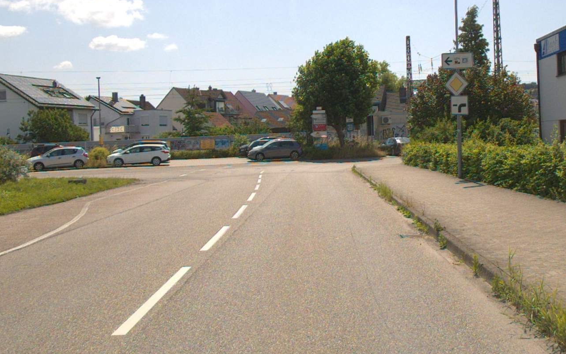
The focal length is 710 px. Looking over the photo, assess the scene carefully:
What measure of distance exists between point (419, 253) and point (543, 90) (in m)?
26.7

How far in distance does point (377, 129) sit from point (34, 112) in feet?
130

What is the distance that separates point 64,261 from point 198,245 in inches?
76.9

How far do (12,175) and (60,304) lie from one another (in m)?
30.6

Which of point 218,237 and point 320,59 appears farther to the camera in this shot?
point 320,59

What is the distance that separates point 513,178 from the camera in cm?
1735

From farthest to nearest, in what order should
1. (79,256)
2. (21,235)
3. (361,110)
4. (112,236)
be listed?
1. (361,110)
2. (21,235)
3. (112,236)
4. (79,256)

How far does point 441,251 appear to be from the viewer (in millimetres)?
9859

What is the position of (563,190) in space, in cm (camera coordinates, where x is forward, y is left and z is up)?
(1414, -568, -26)

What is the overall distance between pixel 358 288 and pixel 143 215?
1073cm

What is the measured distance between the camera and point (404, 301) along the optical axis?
22.9ft

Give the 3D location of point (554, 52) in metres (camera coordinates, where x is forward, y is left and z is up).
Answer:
(31.72, -12.44, 5.42)

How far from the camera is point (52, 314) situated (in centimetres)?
720

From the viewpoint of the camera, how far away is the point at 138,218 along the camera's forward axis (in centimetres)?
1673

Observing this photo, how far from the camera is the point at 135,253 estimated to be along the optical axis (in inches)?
428

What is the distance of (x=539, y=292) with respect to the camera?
6.07m

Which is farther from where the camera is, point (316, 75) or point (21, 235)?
point (316, 75)

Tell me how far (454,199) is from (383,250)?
598 cm

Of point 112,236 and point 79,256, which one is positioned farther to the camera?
point 112,236

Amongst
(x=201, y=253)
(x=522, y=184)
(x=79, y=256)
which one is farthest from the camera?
(x=522, y=184)

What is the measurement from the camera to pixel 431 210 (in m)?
13.7

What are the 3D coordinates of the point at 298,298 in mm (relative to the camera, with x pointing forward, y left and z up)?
(7090, -160, -1141)

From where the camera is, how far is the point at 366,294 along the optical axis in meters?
7.25
